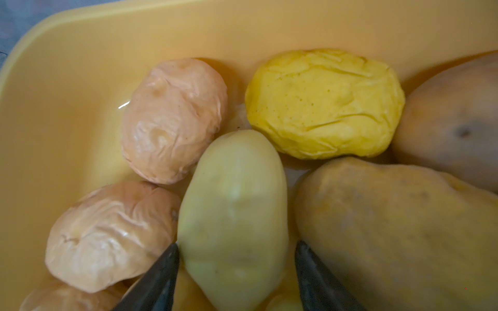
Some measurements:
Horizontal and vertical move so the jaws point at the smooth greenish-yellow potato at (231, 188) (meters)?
left: 0.004 and up: 0.038

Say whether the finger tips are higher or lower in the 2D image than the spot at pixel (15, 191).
lower

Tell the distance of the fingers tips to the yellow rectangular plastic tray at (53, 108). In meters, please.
0.153

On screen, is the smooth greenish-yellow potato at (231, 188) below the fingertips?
no

